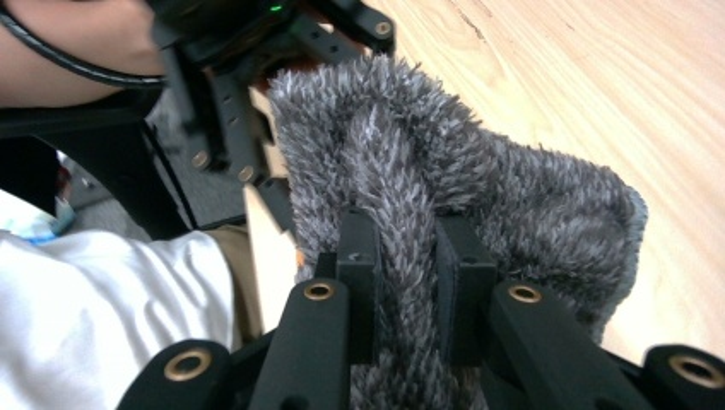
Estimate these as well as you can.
Tell which is farther away: the white sleeve at column 103, row 315 or point column 200, row 263.
point column 200, row 263
Let me know the depth of the grey furry cloth at column 411, row 212. In metres, please. Number only.
0.084
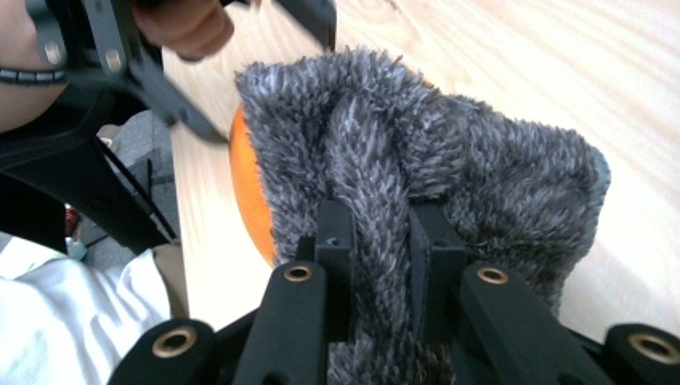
Tell which is farther away: point column 156, row 18 or the grey fuzzy cloth at column 417, row 175.
point column 156, row 18
Let me know the depth of point column 643, row 141. In metres, please. Number only.
0.205
